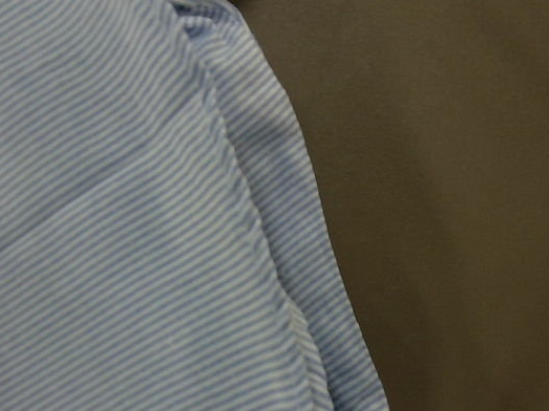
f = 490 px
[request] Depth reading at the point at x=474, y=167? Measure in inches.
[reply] Approximately 5.7 in
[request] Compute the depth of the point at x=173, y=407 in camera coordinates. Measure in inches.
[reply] Approximately 5.4 in
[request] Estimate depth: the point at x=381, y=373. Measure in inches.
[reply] Approximately 5.9 in
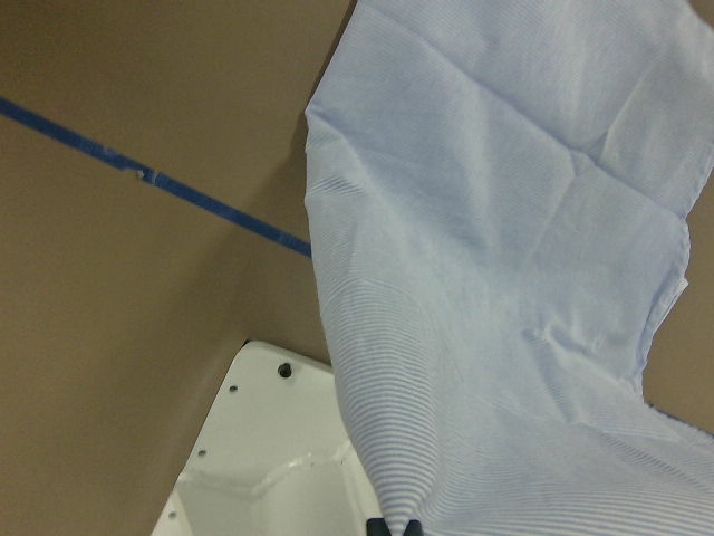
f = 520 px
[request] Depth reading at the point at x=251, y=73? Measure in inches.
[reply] Approximately 14.2 in
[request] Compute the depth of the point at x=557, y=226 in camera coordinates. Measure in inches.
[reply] Approximately 16.5 in
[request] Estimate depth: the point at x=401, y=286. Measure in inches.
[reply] Approximately 8.8 in
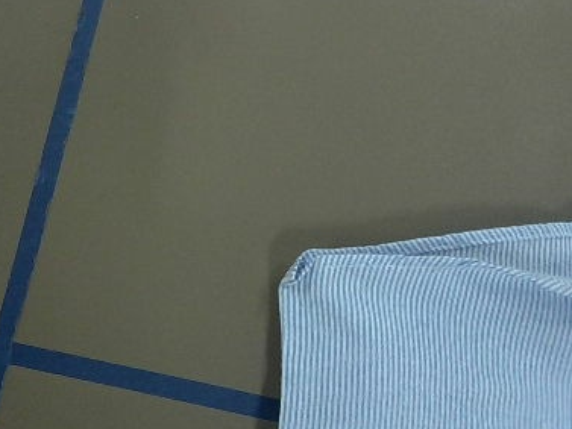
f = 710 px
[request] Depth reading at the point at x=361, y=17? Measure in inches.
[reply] Approximately 13.9 in
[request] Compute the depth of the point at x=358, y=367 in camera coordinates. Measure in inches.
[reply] Approximately 12.8 in
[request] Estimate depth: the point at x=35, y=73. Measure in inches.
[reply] Approximately 13.0 in
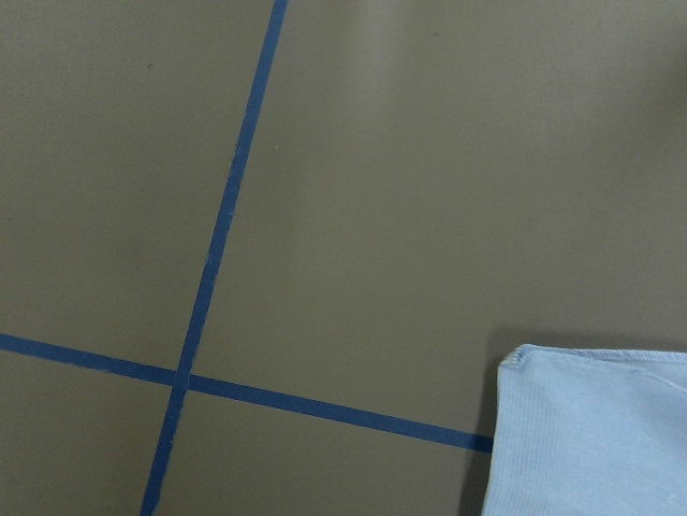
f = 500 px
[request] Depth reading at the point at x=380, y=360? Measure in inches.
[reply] Approximately 13.0 in
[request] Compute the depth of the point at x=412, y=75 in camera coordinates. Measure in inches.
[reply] Approximately 14.4 in
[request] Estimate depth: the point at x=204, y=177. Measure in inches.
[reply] Approximately 13.7 in
